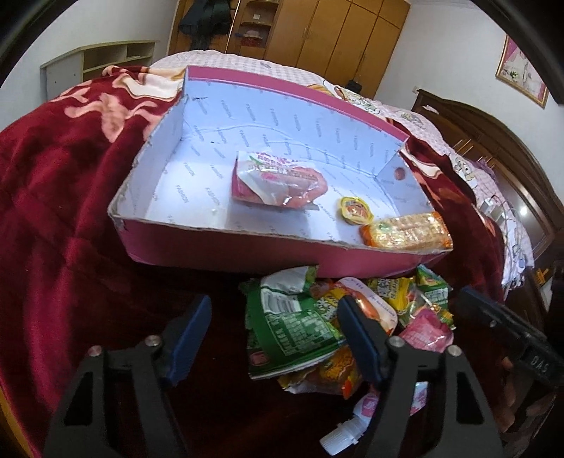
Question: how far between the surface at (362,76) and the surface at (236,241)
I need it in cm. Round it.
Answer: 323

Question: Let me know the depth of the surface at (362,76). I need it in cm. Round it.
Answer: 210

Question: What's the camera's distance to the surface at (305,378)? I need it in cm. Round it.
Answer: 10

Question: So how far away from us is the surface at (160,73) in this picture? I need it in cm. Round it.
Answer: 42

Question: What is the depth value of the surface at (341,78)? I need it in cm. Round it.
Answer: 216

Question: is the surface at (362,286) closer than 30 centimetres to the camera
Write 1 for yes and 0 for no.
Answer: 1

